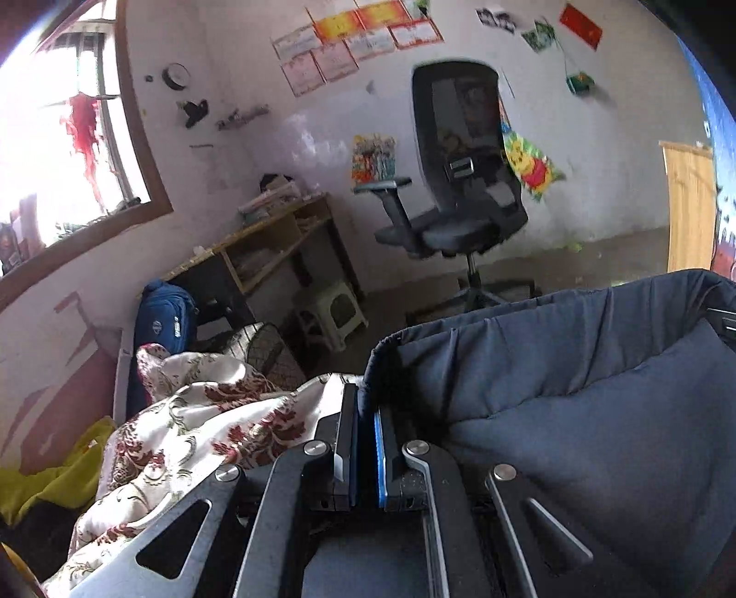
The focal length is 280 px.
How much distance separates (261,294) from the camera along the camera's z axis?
1363mm

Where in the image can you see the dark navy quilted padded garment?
(574, 414)

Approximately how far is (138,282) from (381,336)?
3.489 feet

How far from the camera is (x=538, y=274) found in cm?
131.8

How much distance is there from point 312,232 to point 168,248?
25.33 inches

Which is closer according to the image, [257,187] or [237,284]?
[237,284]

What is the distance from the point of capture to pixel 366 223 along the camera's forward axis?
1.605 m

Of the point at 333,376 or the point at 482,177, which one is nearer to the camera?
the point at 333,376

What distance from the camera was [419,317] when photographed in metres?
1.254

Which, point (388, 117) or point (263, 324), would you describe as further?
point (388, 117)

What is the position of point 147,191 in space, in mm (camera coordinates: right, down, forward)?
(-814, -484, 746)

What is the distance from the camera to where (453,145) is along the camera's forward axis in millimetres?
651

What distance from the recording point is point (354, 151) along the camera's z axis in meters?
1.391

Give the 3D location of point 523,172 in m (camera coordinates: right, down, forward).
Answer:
(0.925, -0.858, 1.289)

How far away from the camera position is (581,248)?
136.7 centimetres

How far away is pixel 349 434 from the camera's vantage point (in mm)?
89

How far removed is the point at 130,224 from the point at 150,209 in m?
0.116

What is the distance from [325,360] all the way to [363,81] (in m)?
1.536
